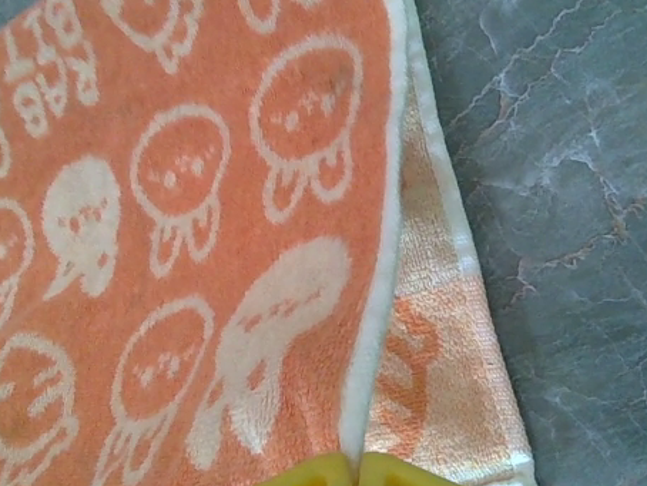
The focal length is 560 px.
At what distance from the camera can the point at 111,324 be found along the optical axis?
0.218 meters

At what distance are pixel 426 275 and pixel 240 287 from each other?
2.47 inches

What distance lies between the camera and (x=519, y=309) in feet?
0.545

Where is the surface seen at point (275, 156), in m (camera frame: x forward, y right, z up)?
(0.193, -0.016, 0.029)

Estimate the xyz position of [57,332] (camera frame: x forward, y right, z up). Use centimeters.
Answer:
(23.1, -10.8, -3.7)

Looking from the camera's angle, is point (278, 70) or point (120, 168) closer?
point (278, 70)

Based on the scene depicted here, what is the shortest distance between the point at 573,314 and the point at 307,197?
0.089m

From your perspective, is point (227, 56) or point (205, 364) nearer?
point (205, 364)

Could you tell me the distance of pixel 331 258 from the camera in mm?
164

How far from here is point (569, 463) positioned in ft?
0.521

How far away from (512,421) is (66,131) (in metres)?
0.213

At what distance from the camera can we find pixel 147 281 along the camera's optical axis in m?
0.215

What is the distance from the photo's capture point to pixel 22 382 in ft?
0.746

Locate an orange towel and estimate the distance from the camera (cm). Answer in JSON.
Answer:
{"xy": [180, 261], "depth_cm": 20.8}

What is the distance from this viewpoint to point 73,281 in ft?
0.775

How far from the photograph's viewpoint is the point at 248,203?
0.195 meters

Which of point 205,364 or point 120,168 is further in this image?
point 120,168

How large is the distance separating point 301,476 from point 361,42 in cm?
13.8
